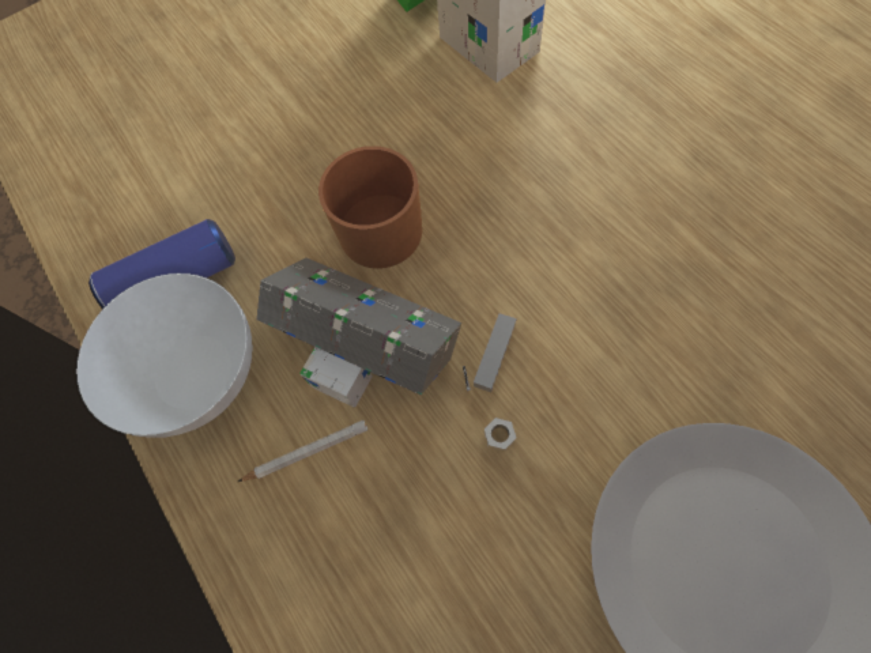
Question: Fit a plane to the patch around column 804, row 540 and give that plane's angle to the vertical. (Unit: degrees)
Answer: 90 deg

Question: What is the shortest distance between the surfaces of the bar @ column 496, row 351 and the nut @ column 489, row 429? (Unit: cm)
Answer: 3 centimetres

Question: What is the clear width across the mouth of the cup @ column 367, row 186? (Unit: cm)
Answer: 9 centimetres

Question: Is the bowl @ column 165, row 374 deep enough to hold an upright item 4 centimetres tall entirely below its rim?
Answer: Yes

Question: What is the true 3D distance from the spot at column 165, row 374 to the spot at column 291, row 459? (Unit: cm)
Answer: 16 centimetres

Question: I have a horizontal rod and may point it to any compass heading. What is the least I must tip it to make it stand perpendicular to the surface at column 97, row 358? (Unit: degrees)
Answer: 16 deg

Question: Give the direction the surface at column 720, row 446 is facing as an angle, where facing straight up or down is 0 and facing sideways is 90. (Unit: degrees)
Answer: 24 deg

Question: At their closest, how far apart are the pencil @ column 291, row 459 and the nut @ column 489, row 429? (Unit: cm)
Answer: 11 centimetres

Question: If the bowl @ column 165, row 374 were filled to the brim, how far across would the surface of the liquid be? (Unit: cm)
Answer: 15 centimetres

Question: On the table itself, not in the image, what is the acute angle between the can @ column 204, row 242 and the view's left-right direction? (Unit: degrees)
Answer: 28 deg

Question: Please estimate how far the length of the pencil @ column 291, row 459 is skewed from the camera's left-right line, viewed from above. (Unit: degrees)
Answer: 24 deg

